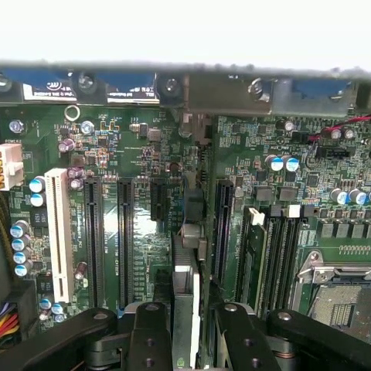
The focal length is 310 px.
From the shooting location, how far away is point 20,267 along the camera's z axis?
0.620 ft

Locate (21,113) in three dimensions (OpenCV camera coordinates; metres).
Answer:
(-0.096, -0.042, 0.172)

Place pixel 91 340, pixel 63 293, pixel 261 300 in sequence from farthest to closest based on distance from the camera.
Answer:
1. pixel 261 300
2. pixel 63 293
3. pixel 91 340

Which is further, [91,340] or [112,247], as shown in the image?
[112,247]

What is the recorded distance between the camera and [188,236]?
0.453 feet

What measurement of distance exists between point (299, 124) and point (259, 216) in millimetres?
60

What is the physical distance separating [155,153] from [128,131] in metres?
0.021

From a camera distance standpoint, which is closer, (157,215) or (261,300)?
(157,215)

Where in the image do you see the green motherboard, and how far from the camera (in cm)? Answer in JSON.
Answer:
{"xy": [149, 254], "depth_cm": 20.2}

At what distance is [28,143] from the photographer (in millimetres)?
177

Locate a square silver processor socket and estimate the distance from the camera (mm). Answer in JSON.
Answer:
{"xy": [345, 298], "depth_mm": 220}

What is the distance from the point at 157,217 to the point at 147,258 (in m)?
0.032

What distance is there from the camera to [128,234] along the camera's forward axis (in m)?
0.196

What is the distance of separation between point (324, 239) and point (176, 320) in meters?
0.130

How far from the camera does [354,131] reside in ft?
0.616

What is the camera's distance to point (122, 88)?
2.64 inches

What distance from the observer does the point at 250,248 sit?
0.634 ft

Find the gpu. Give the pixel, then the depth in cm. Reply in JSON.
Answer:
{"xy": [185, 267], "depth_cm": 13.0}

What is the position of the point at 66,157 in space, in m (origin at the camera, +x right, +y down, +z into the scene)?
(-0.073, -0.017, 0.182)

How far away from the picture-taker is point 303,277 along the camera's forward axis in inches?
8.43
